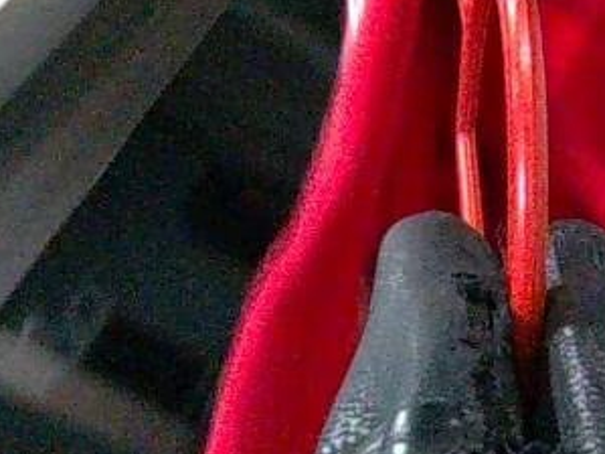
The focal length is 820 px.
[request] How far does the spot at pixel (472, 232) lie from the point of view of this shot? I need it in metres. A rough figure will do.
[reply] 0.08 m
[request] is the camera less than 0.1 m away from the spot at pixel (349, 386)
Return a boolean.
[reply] true
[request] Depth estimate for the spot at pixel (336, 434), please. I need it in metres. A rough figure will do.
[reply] 0.07 m
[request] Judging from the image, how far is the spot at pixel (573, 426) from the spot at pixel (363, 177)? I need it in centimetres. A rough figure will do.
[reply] 6 cm
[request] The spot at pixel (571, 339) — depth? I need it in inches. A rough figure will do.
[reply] 3 in
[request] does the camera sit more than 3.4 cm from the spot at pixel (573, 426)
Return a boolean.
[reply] true
